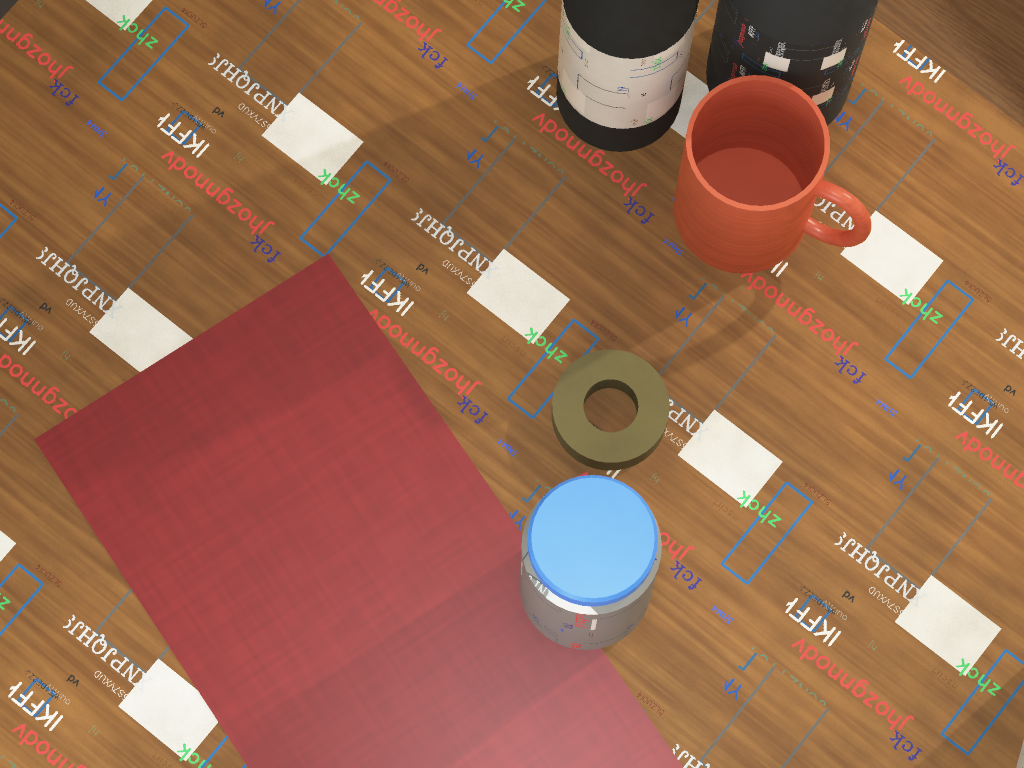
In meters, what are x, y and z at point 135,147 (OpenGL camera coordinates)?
(-0.226, 0.142, -1.818)

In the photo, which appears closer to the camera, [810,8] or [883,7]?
[810,8]

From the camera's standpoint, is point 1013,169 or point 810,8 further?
point 1013,169

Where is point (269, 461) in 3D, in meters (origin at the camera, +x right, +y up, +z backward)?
(-0.142, -0.045, -1.765)

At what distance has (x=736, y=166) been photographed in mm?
1814

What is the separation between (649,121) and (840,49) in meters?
0.139

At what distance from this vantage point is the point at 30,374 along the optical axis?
1.779m

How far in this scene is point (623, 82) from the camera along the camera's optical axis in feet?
5.610

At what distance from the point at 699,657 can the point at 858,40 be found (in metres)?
0.363

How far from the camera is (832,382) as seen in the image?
178.2 centimetres

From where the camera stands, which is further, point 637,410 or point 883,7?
point 883,7

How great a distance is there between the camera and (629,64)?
168.3cm

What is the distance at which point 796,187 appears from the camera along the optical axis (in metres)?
1.810

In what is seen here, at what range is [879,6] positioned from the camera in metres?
2.657

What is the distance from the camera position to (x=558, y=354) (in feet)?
5.857

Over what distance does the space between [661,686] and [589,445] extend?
0.475ft

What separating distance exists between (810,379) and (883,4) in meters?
0.948
